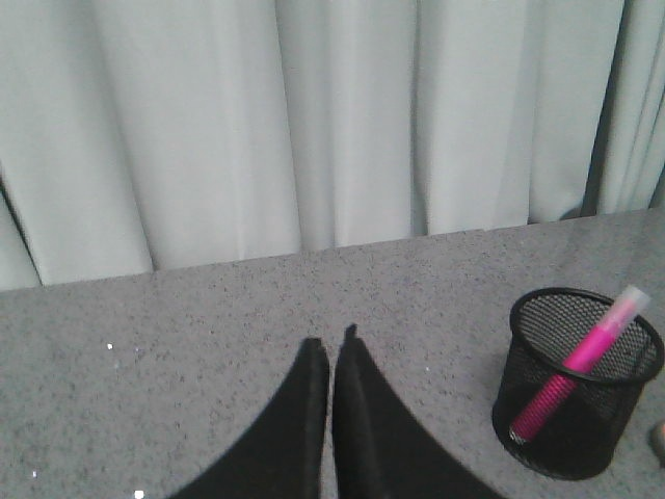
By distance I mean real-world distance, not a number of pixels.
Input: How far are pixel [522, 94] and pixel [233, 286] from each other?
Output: 35.6cm
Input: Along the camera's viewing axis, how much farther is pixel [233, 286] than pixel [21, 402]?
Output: 12.7cm
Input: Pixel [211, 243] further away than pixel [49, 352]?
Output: yes
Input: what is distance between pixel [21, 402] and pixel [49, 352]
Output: 5.3cm
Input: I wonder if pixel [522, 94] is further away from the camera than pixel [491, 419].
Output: yes
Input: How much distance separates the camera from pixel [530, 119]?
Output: 55.7cm
